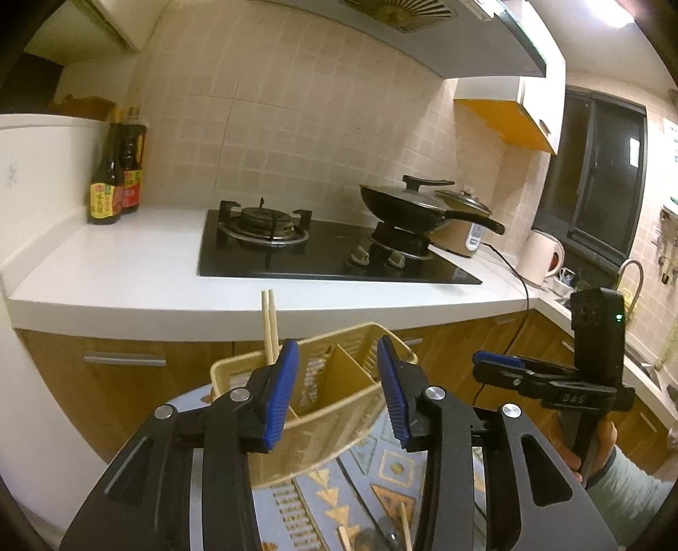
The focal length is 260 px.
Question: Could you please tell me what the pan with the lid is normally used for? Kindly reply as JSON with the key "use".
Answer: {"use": "cooking food"}

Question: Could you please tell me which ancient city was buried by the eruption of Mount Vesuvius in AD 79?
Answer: Pompeii was buried by the eruption of Mount Vesuvius in AD 79.

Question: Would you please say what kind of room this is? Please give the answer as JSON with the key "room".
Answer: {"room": "kitchen"}

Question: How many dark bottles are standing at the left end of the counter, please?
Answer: Two bottles

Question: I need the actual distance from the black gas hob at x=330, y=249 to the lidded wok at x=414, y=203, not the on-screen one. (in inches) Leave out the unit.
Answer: 9.7

